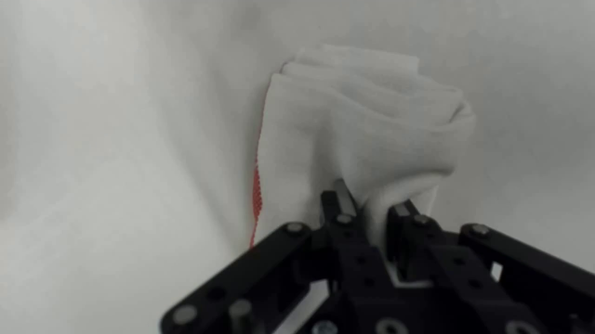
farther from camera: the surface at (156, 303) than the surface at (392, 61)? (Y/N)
Y
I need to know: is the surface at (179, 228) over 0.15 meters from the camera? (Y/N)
Y
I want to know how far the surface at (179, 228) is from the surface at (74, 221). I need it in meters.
0.07 meters
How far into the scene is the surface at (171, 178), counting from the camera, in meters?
0.20 meters
